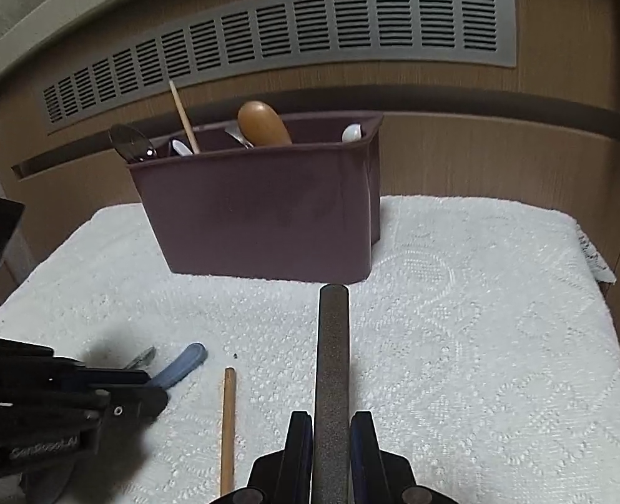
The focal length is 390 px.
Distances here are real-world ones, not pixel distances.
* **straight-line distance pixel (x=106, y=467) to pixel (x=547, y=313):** 29.2 cm
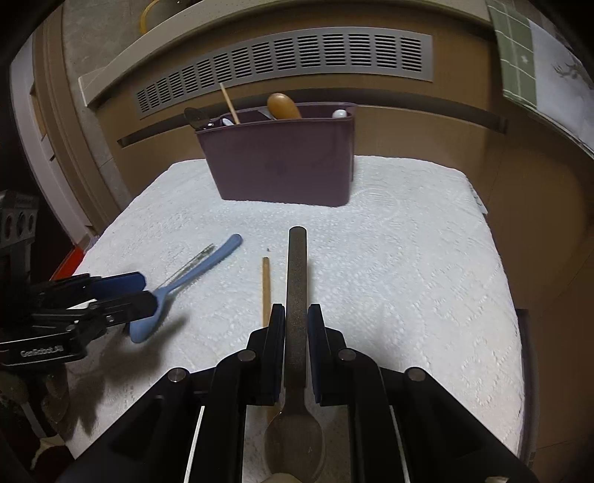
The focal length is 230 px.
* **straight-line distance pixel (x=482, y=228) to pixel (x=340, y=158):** 18.6 cm
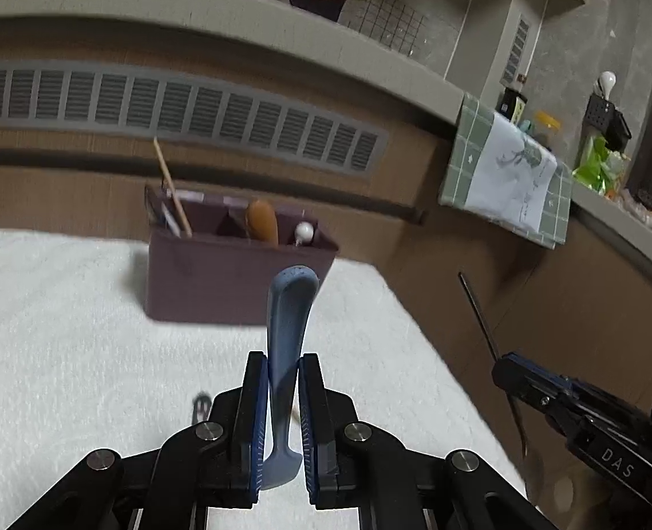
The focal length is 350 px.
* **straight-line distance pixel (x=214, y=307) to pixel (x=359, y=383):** 17.2 cm
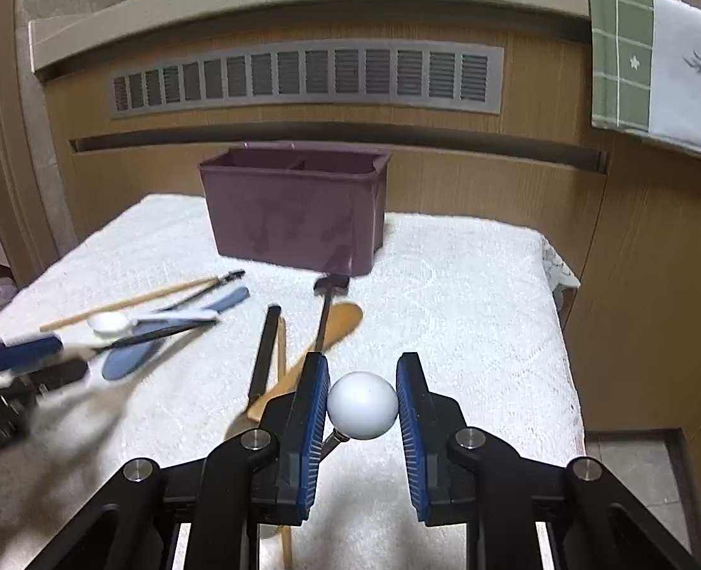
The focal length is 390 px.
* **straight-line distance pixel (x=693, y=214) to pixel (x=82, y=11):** 116.5 cm
